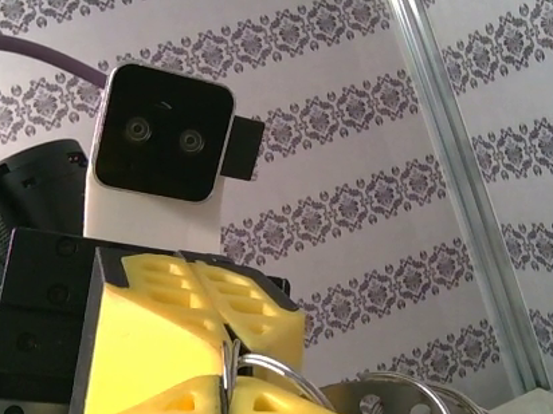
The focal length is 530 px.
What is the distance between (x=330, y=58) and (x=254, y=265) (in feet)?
1.071

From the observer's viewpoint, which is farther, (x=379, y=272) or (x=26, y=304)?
(x=379, y=272)

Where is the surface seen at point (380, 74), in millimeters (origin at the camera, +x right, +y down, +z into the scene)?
(155, -200, 812)

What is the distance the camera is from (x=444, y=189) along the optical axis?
834mm

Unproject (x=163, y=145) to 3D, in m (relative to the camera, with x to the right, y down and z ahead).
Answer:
(-0.038, -0.021, 0.174)

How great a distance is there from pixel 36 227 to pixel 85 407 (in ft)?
0.457

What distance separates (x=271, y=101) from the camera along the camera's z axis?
766 millimetres

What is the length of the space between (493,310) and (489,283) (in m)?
0.043

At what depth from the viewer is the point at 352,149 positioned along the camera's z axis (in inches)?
31.37

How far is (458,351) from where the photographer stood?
32.68 inches

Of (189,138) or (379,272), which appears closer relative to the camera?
(189,138)

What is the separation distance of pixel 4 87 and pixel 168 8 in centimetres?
24.9

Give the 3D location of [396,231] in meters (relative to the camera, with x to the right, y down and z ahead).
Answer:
(0.178, 0.036, 0.811)

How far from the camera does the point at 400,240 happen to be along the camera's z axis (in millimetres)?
812

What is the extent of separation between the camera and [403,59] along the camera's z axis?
82.2cm

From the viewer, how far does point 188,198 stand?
18.2 centimetres

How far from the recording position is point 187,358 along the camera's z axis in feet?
0.334

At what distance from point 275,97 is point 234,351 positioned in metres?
0.694

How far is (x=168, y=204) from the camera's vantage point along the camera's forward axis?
18.2 centimetres

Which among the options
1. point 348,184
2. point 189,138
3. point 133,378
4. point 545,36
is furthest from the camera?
point 348,184

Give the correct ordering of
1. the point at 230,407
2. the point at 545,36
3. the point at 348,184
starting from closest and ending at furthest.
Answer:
the point at 230,407, the point at 545,36, the point at 348,184

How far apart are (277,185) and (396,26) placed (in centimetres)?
30.9

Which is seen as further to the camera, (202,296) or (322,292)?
(322,292)
